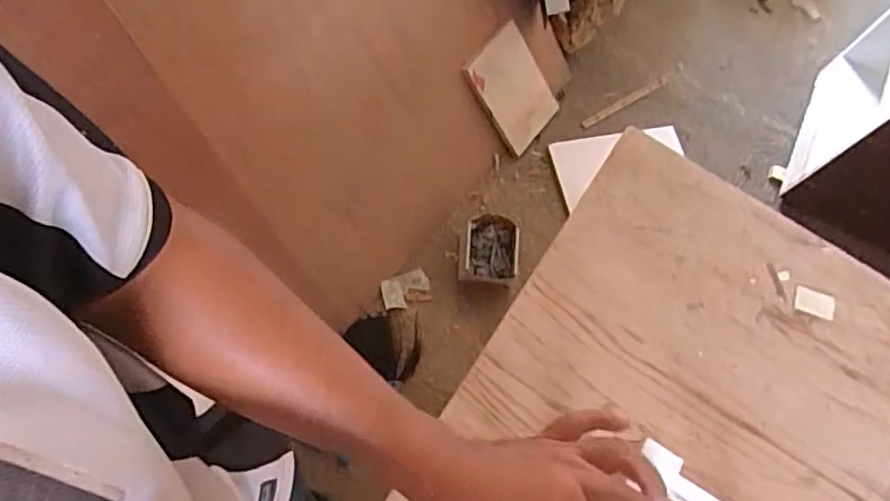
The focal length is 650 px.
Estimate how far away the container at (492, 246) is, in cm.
158.8
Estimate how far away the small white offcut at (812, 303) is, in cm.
75.0
